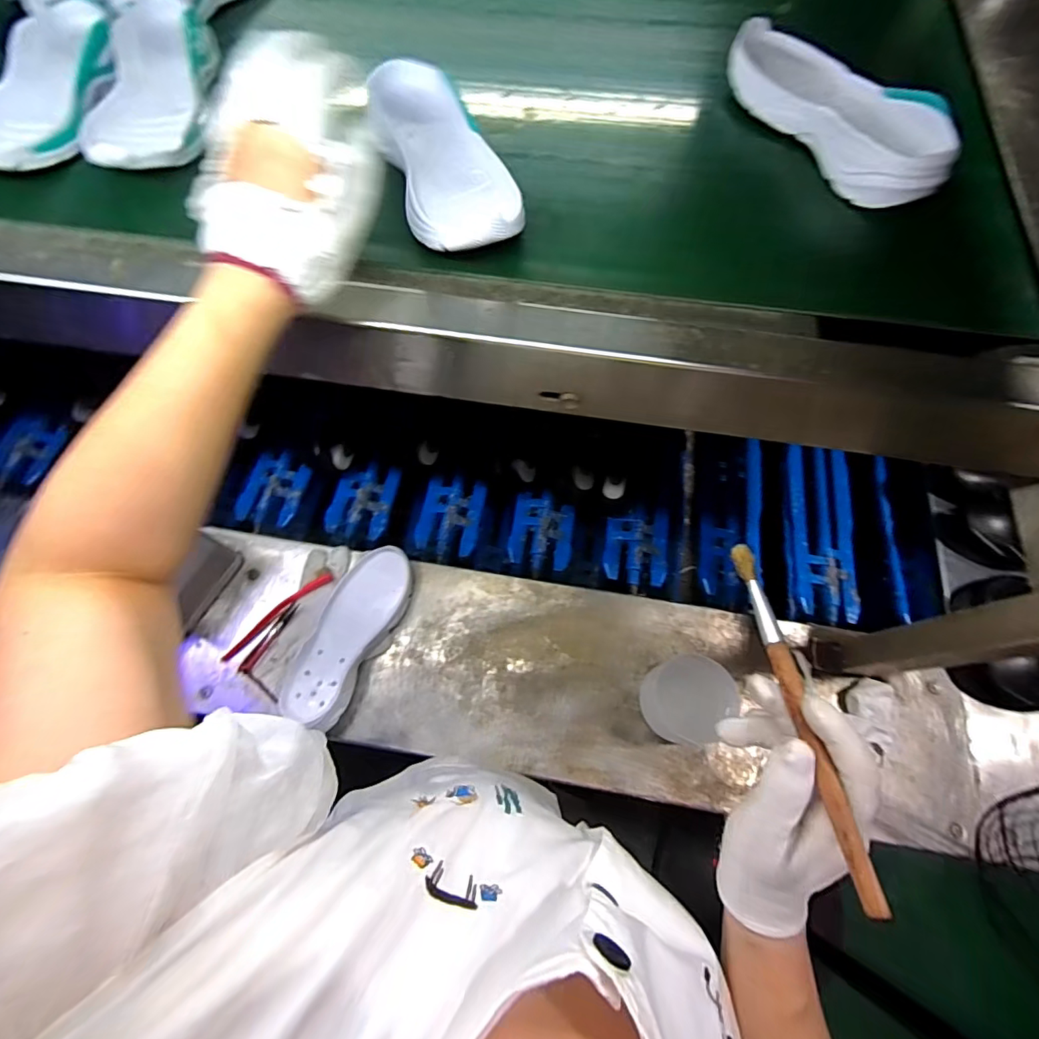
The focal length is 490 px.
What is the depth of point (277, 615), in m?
0.649
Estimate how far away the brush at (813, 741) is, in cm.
27.4
